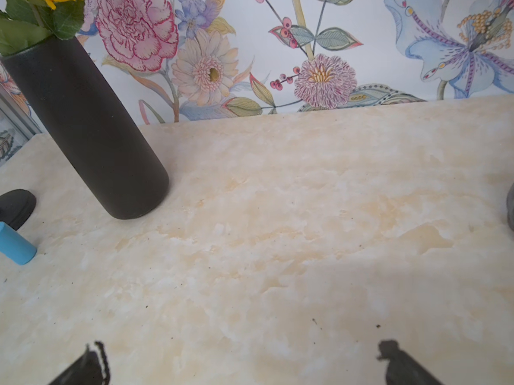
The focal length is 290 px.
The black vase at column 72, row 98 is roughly 8.2 centimetres across.
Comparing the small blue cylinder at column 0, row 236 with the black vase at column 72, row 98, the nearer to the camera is the black vase.
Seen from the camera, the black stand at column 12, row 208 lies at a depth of 49.0 centimetres.
